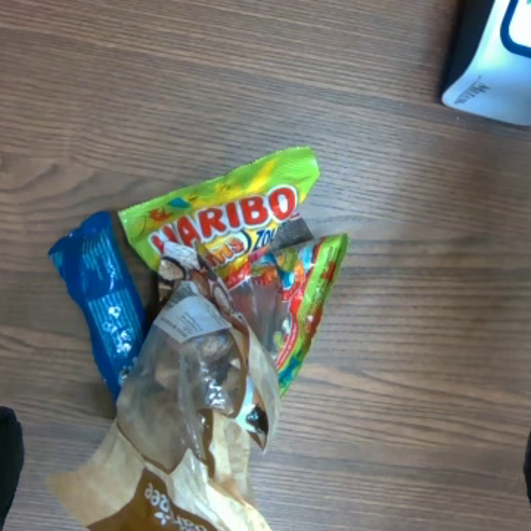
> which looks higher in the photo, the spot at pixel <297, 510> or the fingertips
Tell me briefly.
The fingertips are higher in the photo.
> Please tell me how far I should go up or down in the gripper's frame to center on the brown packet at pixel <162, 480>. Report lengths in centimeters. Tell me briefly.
The gripper should go 15.6cm down.
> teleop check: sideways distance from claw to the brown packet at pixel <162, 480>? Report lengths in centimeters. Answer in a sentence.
The TCP must translate sideways to align with the brown packet at pixel <162, 480>, by 5.9cm left.
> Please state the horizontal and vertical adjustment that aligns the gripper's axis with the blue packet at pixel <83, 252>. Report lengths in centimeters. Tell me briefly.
The gripper should go 11.6cm left and 5.3cm down.
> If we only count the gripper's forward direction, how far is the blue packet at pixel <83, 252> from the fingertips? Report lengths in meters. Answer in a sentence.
Along the tool axis, the blue packet at pixel <83, 252> sits beyond the tool tip by 0.204m.
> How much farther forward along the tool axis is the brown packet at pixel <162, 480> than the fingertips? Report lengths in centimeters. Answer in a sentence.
The approach depth from the fingertips to the brown packet at pixel <162, 480> is about 11.9cm.
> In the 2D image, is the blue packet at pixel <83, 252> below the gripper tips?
No.
